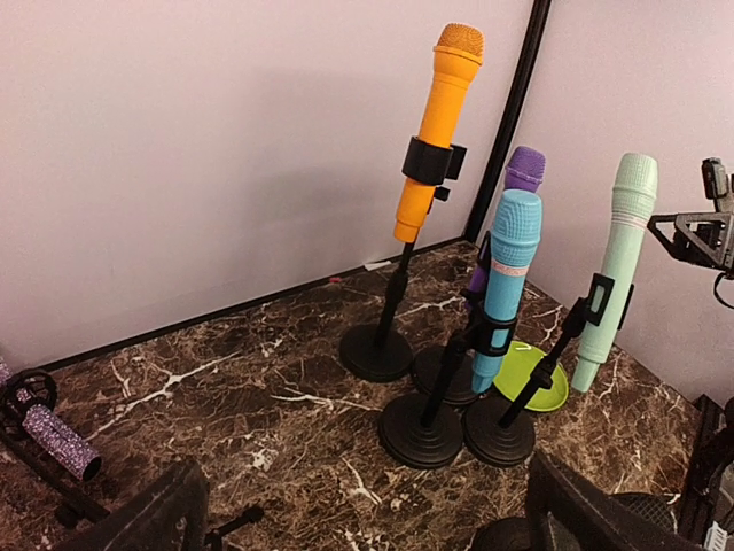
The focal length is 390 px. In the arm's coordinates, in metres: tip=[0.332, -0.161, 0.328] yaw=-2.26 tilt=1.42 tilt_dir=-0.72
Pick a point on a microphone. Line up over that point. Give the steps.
Microphone: pixel (635, 184)
Going straight down, the gripper lands: below the picture
Error right in the picture ≈ 0.241 m
Error up in the picture ≈ 0.236 m
Picture right, in the arm's axes = (cos(yaw), sin(yaw)) = (cos(-2.26), sin(-2.26)) = (-0.636, -0.772)
Picture up, in the arm's axes = (-sin(yaw), cos(yaw)) = (0.772, -0.636)
Move = error right × picture right + error up × picture up = 0.241 × (-0.636, -0.772) + 0.236 × (0.772, -0.636) = (0.029, -0.336) m
Goal = tip + move = (0.332, -0.161) + (0.029, -0.336) = (0.361, -0.497) m
Length of the move = √(0.029² + (-0.336)²) = 0.337 m
Lined up before the move (within 0.02 m)? 0.337 ≥ 0.02, so no
